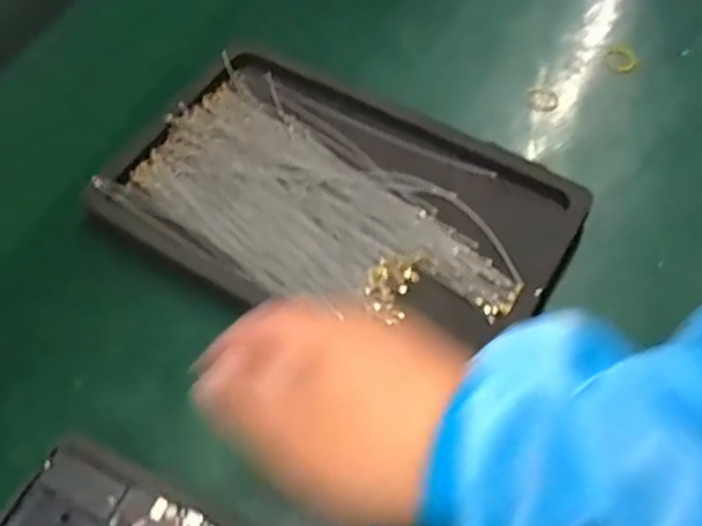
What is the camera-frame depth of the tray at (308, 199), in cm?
38.9
